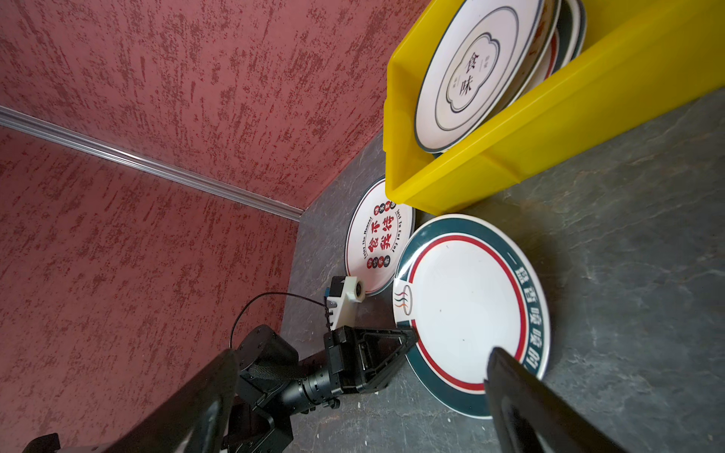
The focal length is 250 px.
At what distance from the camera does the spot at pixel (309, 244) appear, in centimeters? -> The spot at pixel (309, 244) sits about 79.1 centimeters away.
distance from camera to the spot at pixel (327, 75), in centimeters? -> 50.8 centimeters, roughly.
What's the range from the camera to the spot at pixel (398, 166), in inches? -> 12.0 inches from the camera.
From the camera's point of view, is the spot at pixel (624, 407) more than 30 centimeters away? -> nope
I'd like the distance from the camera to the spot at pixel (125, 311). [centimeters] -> Somewhere near 65.6 centimeters.
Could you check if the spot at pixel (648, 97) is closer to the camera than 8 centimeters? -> nope
